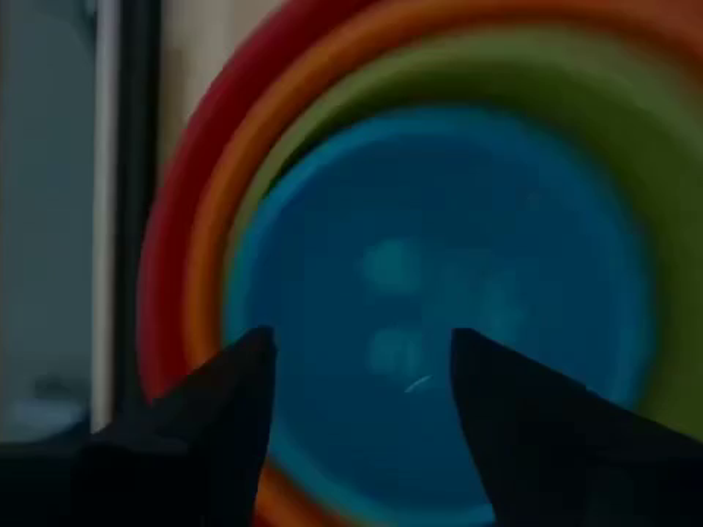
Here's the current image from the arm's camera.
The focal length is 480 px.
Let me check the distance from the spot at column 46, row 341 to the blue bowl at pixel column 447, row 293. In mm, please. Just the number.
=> 257
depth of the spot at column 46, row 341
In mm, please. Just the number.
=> 294
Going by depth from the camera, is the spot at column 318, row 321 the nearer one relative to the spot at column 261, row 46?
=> no
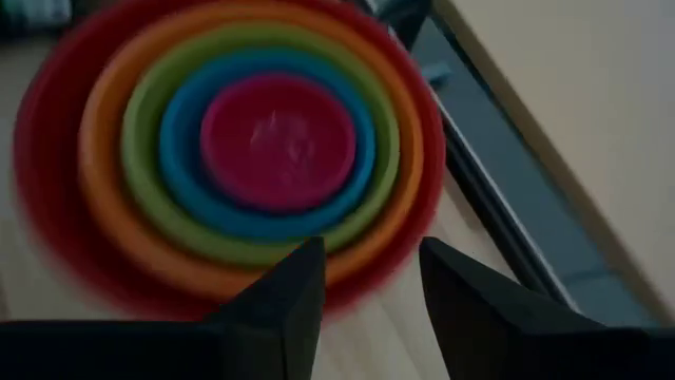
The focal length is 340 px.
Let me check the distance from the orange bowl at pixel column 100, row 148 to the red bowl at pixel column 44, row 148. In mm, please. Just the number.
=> 27
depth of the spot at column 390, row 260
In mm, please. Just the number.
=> 207
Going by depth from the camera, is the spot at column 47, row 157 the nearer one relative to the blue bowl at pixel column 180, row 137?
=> yes
